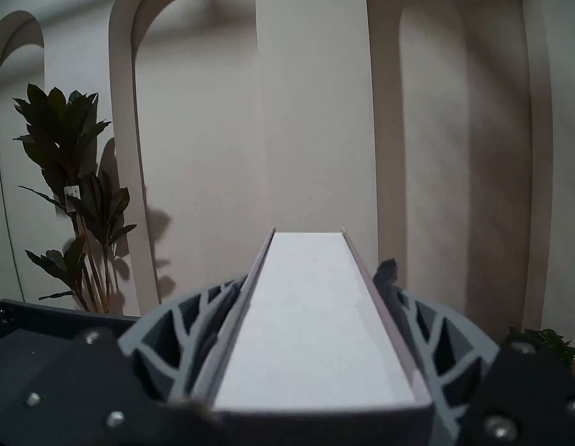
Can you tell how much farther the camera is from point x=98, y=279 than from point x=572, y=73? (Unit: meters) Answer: About 0.67 meters further away.
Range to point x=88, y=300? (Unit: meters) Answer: 1.67 meters or so.
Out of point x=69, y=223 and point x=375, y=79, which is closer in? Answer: Point x=375, y=79 is the nearer one.
